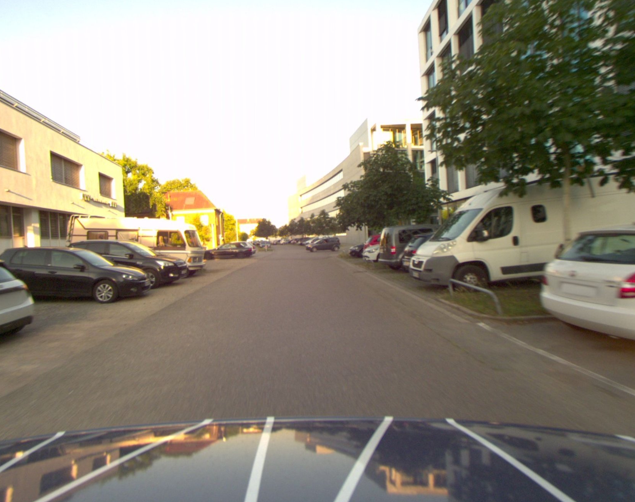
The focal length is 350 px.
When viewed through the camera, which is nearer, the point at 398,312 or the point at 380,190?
the point at 398,312

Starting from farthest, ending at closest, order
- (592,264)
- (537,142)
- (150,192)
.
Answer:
(150,192) > (537,142) > (592,264)

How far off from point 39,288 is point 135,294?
2.38 m

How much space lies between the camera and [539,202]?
28.4 feet

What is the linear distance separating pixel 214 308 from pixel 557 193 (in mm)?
7901

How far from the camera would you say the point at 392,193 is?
56.6ft

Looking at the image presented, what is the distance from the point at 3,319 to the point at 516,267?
10047 millimetres

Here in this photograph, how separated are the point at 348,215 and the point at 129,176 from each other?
25.6 metres

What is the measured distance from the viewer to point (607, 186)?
7.52 metres

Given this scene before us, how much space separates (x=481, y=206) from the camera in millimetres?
9162

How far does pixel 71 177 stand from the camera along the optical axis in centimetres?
2077

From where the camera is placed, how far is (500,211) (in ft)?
28.4

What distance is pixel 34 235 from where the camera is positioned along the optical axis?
16.9m

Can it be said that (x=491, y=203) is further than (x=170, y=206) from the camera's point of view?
No

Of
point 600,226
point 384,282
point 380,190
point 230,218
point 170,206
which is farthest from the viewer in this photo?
point 230,218

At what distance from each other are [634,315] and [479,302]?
3.08 meters

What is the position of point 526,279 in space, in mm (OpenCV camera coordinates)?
(4643, 644, 8683)

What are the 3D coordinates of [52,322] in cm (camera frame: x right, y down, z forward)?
(-589, 159, 705)

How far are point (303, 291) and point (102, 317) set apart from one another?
223 inches

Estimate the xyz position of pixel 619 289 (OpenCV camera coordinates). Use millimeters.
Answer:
(3203, 408, 4276)

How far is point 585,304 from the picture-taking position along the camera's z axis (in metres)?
4.63

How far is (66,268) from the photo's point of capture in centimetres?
934

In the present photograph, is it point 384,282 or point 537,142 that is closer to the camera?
point 537,142
